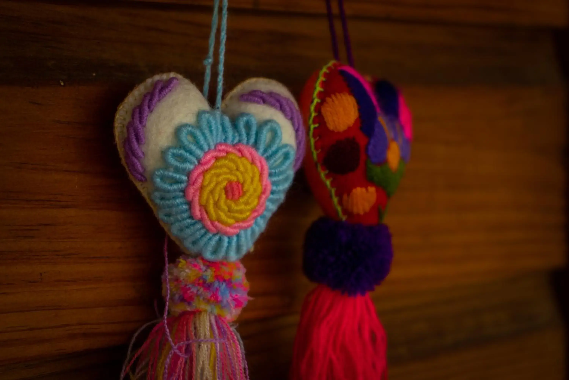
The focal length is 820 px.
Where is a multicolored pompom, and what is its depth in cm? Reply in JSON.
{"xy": [206, 287], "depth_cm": 34.5}
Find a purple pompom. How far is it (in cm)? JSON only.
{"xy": [347, 256], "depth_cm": 37.0}
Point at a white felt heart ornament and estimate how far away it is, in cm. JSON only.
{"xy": [210, 158], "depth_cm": 33.7}
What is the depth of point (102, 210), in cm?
36.4
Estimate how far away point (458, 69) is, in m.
0.489
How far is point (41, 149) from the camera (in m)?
0.351
